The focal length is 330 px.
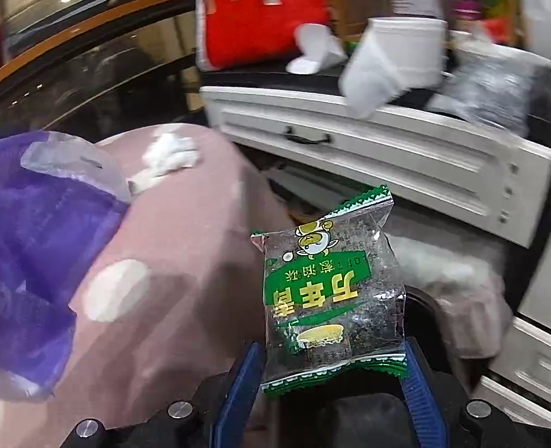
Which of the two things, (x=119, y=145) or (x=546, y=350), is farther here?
(x=119, y=145)

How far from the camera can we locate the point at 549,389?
1.278ft

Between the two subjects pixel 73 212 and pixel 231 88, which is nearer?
pixel 73 212

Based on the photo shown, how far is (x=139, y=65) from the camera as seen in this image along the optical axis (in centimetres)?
150.6

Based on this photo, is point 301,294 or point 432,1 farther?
point 432,1

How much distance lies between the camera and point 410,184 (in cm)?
46.3

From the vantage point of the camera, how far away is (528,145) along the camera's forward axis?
0.947 ft

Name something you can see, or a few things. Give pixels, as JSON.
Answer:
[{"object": "clear green-printed snack wrapper", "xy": [330, 293]}]

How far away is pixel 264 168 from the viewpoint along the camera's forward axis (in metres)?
0.965

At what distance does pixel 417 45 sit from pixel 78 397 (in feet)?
1.616

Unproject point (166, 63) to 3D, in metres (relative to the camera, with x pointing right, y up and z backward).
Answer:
(-0.486, 0.692, -1.262)

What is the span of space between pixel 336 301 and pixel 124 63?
182.9 centimetres

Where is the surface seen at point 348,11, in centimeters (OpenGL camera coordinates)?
(14.0, 49.0, -63.3)

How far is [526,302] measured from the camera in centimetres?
39.2

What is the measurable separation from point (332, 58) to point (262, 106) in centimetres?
18.2

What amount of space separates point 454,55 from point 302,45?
0.292 meters

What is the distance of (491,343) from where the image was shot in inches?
17.37

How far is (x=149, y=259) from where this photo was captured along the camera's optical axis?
272 mm
